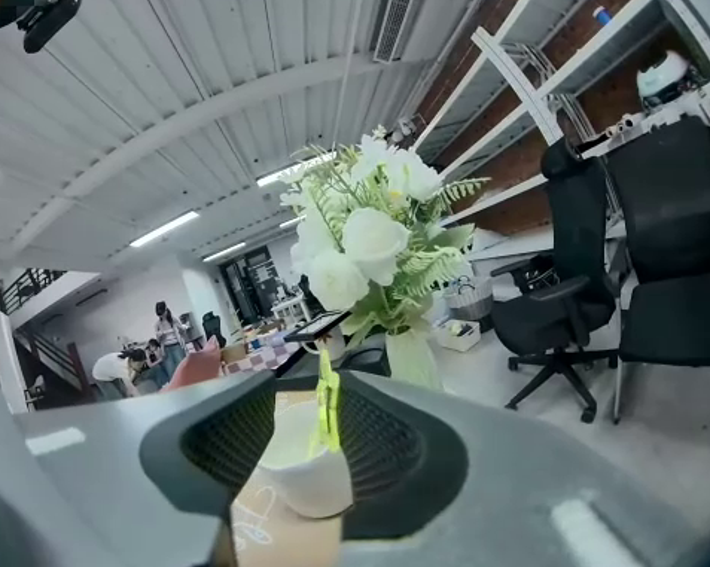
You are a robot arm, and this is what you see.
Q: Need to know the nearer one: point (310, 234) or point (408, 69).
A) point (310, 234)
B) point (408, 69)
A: A
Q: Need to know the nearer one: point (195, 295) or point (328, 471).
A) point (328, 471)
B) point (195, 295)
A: A
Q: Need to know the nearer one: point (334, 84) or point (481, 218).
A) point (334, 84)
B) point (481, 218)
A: A
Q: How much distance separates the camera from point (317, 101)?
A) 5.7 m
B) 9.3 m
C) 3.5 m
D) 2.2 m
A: D
